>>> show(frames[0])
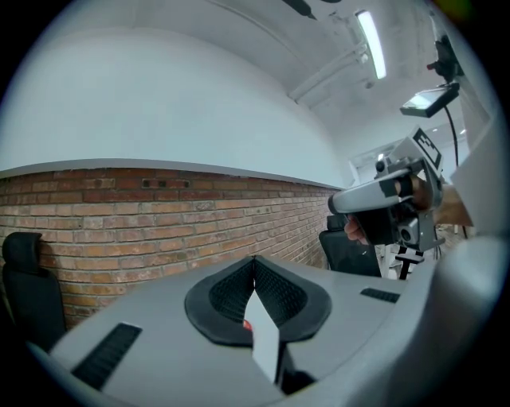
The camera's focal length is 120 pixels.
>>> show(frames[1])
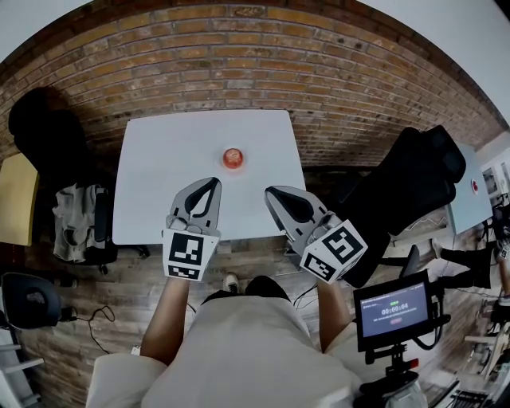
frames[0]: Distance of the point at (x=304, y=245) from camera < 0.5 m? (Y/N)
N
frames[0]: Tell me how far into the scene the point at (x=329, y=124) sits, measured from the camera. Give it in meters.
2.55 m
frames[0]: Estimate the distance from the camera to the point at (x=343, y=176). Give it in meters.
2.46 m
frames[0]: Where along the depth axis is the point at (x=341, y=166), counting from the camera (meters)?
2.53 m
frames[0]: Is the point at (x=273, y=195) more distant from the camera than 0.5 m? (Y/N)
Y
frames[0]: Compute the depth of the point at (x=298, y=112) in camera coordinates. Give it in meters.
1.42 m
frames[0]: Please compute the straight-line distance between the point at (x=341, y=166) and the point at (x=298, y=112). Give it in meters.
1.97 m
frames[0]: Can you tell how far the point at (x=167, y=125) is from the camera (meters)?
0.40 m
